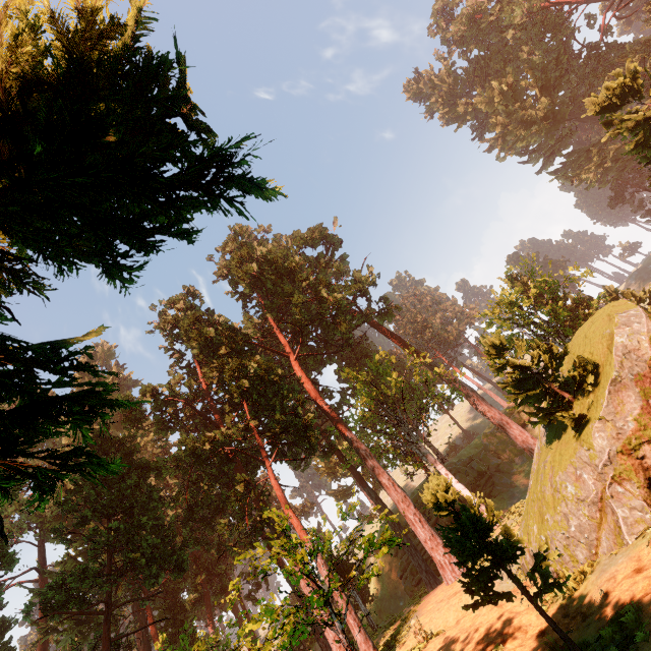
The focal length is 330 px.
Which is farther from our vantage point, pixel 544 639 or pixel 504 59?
pixel 504 59

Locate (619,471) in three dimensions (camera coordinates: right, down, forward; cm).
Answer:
(780, 386, 862)

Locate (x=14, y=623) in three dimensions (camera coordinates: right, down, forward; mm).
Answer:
(-31445, 30107, 32938)

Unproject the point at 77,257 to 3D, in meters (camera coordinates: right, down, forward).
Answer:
(-2.19, -0.60, 2.88)

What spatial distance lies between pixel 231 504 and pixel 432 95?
9044 cm

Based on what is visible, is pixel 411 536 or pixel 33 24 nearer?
pixel 33 24

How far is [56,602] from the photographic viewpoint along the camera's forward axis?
767 inches

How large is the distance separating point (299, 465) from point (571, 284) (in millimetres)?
75661

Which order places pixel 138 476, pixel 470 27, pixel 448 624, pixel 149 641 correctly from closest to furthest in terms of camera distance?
1. pixel 448 624
2. pixel 138 476
3. pixel 149 641
4. pixel 470 27

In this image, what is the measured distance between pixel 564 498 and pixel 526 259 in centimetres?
1654

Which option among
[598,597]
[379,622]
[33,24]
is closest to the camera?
[33,24]

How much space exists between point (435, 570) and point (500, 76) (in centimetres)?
8094

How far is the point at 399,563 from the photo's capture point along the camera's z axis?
35594 mm

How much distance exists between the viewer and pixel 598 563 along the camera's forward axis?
834 centimetres

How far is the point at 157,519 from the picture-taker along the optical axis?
74.3 feet

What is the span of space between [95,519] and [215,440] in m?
8.38

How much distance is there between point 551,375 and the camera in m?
11.3

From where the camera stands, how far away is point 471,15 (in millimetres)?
54688

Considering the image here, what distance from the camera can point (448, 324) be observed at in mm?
76000

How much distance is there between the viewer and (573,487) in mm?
9445

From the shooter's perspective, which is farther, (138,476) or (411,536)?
(411,536)

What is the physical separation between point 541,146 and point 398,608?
74543 mm

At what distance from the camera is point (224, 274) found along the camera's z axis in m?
38.0
